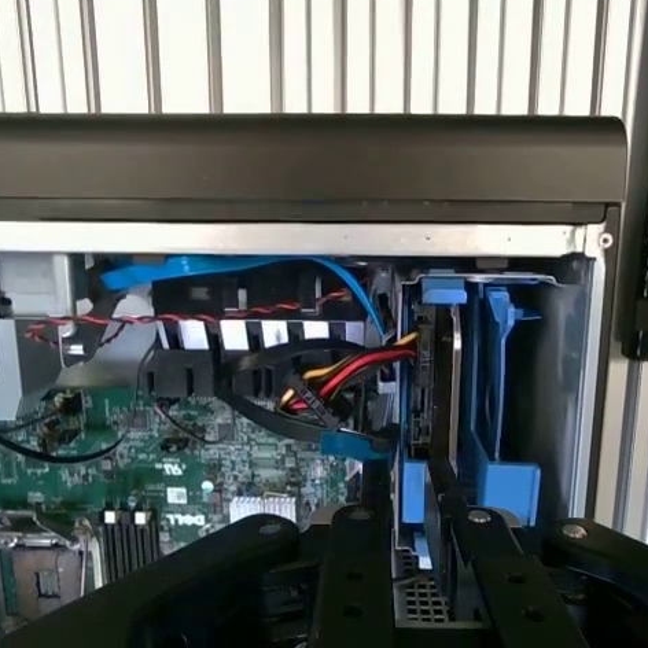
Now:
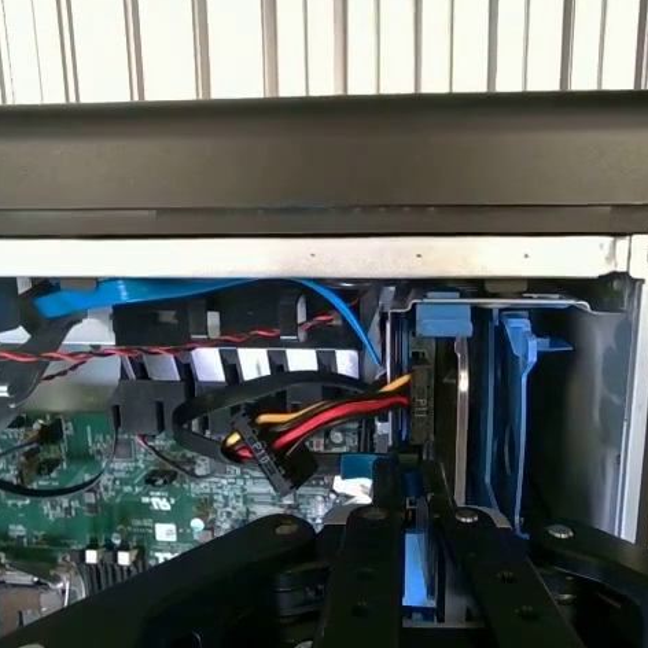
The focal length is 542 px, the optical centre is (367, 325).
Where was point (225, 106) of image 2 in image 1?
[277, 119]
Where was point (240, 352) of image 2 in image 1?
[264, 323]
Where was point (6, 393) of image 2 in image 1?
[81, 351]
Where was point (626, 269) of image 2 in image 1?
[582, 250]
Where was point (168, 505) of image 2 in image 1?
[179, 471]
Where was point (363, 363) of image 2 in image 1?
[366, 332]
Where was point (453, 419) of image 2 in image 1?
[449, 370]
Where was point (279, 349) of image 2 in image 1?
[297, 321]
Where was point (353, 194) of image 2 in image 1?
[378, 190]
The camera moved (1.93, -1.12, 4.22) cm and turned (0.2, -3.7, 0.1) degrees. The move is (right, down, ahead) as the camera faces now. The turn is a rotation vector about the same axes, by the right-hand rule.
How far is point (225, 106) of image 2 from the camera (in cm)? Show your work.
In image 1: (277, 119)
Lens distortion: small
With the camera's turn undone = (277, 119) rotated by (-0.2, 3.7, -0.1) degrees = (312, 123)
Shift in x = 312 − 225 = 87 px
Pixels from centre = 312 − 367 = -55 px
Depth = (focal length × move right − pixels from centre × move ahead) / shift = (542 × 1.93 − (-55) × 4.22) / 87 = (1046.06 − (-232.1)) / 87 = 1278.16 / 87 = 14.7 cm
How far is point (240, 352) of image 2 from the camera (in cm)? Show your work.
In image 1: (264, 323)
Lens distortion: small
With the camera's turn undone = (264, 323) rotated by (-0.2, 3.7, -0.1) degrees = (300, 325)
Shift in x = 300 − 240 = 60 px
Pixels from centre = 300 − 367 = -67 px
Depth = (focal length × move right − pixels from centre × move ahead) / shift = (542 × 1.93 − (-67) × 4.22) / 60 = (1046.06 − (-282.74)) / 60 = 1328.8 / 60 = 22.1 cm
